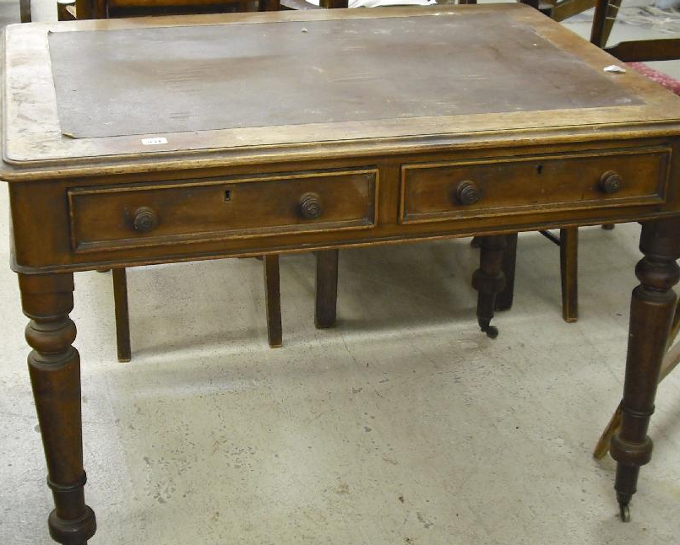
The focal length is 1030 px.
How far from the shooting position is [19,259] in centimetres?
168

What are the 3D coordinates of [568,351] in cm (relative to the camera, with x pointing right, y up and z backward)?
(63, -22, -282)

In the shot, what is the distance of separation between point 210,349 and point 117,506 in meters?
0.64

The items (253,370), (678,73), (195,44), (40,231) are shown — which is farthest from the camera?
(678,73)

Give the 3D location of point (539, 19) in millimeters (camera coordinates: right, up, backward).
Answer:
(473, 600, -2447)

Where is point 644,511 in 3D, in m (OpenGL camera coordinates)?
(0.67, -0.53, -2.26)

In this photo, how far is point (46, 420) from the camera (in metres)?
1.84

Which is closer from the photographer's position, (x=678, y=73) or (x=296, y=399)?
(x=296, y=399)

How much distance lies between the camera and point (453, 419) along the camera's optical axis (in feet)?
8.30

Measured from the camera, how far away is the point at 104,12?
2.57 m

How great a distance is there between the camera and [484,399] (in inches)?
103

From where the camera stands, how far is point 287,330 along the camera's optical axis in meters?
2.89

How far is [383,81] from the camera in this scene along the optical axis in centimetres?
202

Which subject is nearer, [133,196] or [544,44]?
[133,196]

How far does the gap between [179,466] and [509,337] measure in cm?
103

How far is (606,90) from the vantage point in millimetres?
1992

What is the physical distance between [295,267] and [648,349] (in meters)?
1.42

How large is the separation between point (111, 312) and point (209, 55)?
1.06 meters

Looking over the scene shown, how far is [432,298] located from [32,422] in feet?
3.96

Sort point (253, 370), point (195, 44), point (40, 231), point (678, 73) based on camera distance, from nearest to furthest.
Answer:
point (40, 231) → point (195, 44) → point (253, 370) → point (678, 73)

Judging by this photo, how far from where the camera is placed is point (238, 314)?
295 centimetres

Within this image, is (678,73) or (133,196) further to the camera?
(678,73)

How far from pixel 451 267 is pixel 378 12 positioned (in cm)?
101
